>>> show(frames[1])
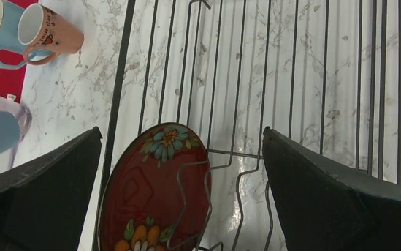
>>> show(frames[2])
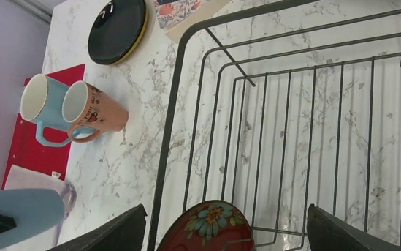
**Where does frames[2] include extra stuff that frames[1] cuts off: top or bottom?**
top

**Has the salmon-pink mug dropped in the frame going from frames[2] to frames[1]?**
no

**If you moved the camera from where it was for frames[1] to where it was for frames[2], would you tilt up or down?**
up

